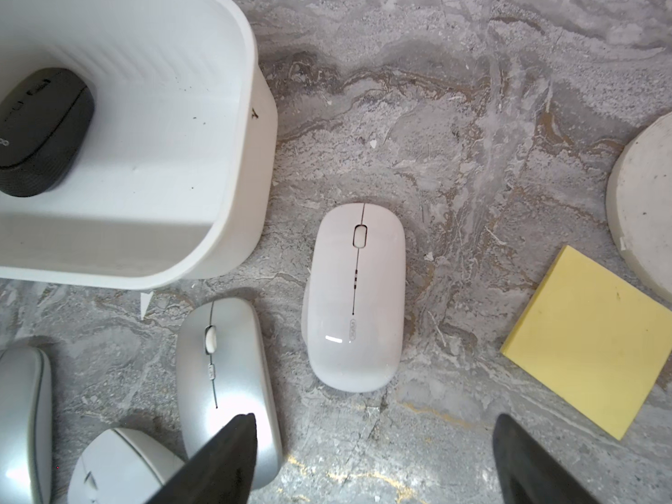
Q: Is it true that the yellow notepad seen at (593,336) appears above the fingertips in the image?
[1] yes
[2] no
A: 1
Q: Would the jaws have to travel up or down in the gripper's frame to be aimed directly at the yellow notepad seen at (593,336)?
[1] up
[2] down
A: 2
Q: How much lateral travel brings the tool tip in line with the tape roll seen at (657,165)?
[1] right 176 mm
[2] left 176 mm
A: 1
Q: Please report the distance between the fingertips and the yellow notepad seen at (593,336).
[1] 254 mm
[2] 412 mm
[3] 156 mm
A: 3
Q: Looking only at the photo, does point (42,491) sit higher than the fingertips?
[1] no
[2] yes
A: 1
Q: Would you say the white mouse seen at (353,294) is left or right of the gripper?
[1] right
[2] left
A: 2
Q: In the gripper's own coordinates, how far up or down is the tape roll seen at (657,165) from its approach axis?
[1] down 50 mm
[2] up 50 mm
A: 2
